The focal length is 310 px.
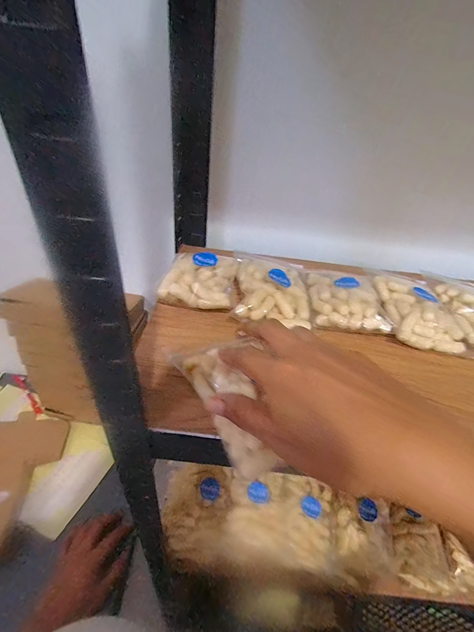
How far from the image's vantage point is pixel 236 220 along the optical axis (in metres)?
0.491

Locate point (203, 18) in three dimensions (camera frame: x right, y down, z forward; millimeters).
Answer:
(-33, -291, 304)

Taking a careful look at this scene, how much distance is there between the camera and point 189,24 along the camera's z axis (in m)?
0.298

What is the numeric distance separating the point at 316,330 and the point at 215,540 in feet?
1.072

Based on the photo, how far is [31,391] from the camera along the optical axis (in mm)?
695

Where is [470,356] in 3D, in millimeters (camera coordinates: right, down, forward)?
(245, 43, 326)

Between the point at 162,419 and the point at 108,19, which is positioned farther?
the point at 108,19

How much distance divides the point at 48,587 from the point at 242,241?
587mm

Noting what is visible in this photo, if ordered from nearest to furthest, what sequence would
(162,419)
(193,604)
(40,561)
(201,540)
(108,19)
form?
(162,419)
(108,19)
(201,540)
(40,561)
(193,604)

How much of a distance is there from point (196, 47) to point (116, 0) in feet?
0.286

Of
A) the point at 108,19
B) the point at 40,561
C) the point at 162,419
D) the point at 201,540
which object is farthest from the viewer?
the point at 40,561

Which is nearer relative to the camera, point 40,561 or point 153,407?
point 153,407

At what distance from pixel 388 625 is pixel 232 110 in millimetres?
1084

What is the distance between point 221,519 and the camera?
1.424 ft

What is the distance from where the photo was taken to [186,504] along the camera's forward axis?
1.434 ft

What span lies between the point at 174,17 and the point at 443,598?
0.886 meters

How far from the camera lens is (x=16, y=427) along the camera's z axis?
619 millimetres

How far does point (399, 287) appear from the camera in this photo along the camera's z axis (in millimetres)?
369

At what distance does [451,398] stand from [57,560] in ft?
1.919

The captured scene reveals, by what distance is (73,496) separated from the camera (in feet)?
1.800

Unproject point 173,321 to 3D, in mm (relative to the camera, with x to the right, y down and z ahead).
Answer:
(-68, 6, 329)

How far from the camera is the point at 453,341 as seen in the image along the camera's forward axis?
1.090 feet

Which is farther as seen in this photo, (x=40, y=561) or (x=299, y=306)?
(x=40, y=561)
